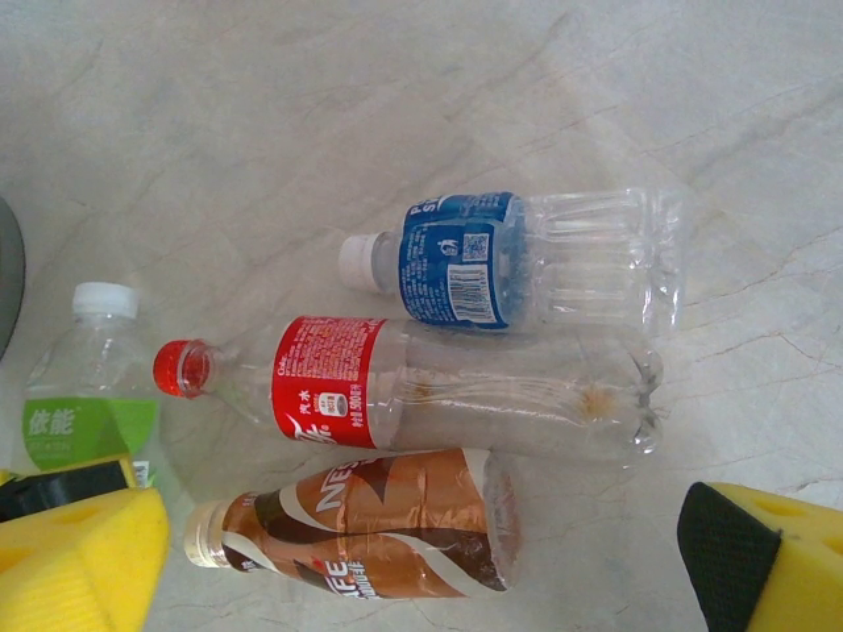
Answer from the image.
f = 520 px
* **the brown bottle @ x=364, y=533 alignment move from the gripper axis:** 23 mm to the left and 98 mm down
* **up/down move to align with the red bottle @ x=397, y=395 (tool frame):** 57 mm down
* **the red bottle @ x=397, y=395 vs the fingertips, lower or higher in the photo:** higher
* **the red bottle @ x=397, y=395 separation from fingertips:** 133 mm
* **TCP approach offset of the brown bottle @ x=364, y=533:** 81 mm
